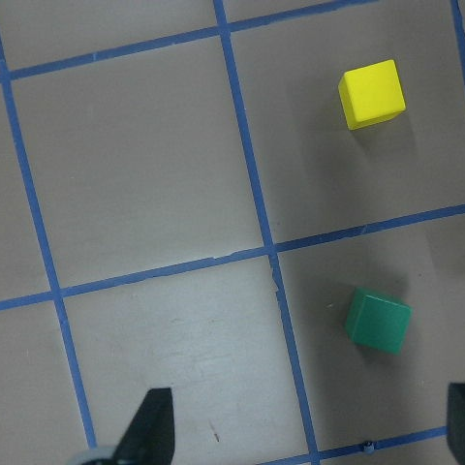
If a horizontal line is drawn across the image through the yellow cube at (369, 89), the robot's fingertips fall below it.
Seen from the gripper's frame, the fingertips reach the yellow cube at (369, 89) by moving 8.1 cm right, 16.7 cm up and 28.8 cm forward.
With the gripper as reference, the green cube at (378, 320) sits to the right.
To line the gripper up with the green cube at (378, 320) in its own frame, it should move 9.2 cm right and 5.7 cm down.
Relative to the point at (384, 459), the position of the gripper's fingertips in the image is higher.
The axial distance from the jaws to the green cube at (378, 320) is 27.7 cm.
